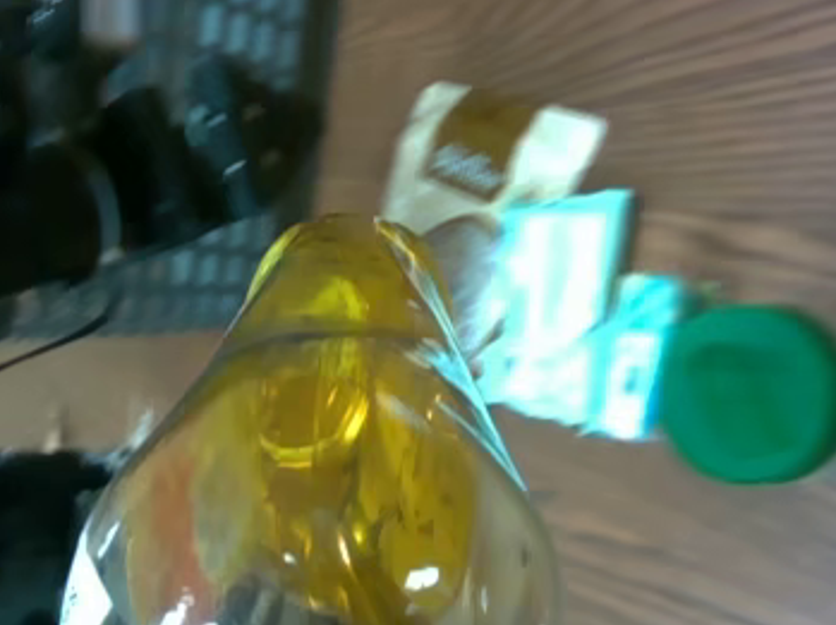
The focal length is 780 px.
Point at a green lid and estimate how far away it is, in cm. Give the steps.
Position in the image: (755, 362)
Opposite edges: (758, 307), (758, 482)
Apparent size = 482 − 307 = 175 px
Physical size ≈ 6.1 cm
Distance from the camera = focal length × physical size / apparent size = 780 × 6.1 / 175 = 27.2 cm
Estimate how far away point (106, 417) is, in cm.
102.5
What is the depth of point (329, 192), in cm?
65.0
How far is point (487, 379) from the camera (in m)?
0.472
